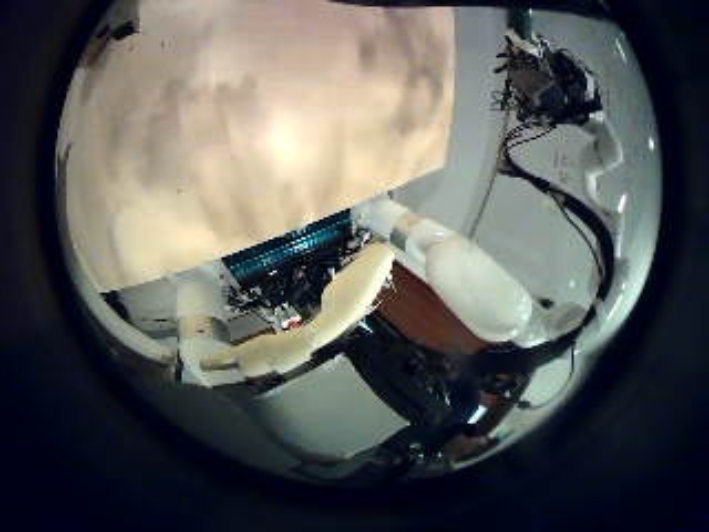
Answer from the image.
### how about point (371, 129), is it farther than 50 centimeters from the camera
No.

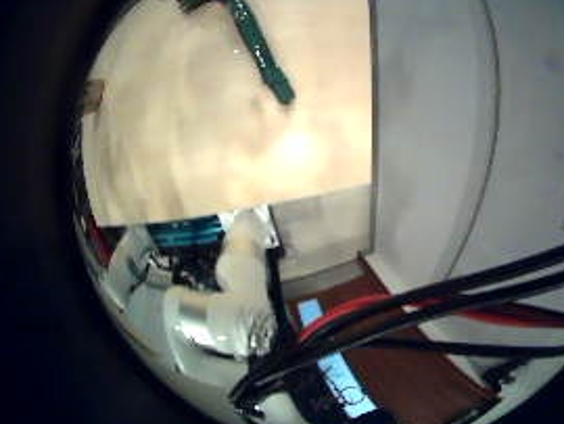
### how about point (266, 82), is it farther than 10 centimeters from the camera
Yes.

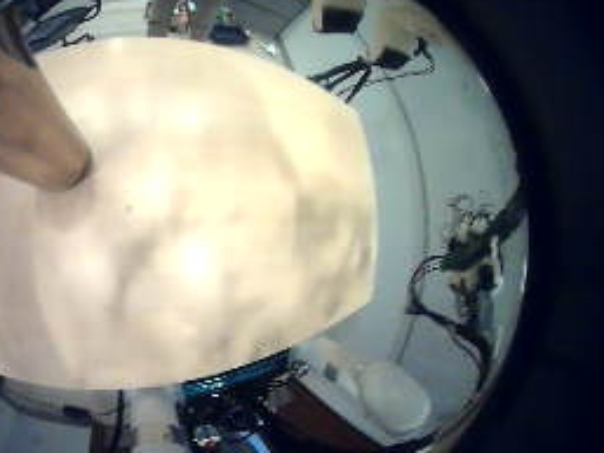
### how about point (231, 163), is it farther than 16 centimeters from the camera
Yes.

